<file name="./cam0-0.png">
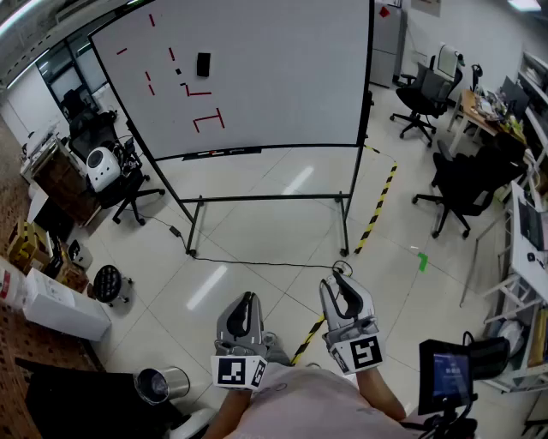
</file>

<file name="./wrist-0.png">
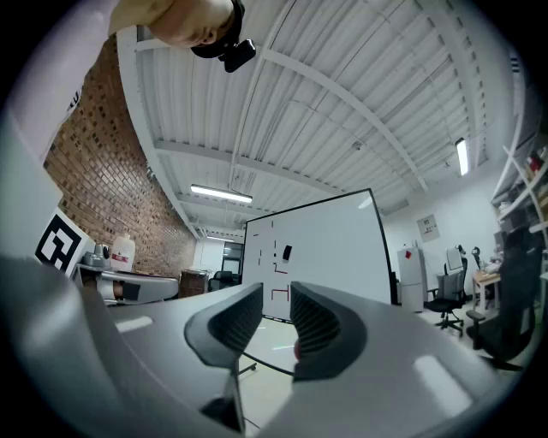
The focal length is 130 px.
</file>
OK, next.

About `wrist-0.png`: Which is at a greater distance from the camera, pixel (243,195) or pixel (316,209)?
Pixel (243,195)
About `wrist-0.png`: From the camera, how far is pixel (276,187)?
~9.4 ft
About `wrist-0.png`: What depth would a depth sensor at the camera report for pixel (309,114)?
~4.5 ft
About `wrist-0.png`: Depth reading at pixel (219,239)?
~13.3 ft
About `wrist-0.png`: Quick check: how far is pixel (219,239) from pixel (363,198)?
~13.6 ft
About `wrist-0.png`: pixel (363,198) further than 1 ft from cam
Yes
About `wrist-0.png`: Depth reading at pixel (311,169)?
~7.5 ft
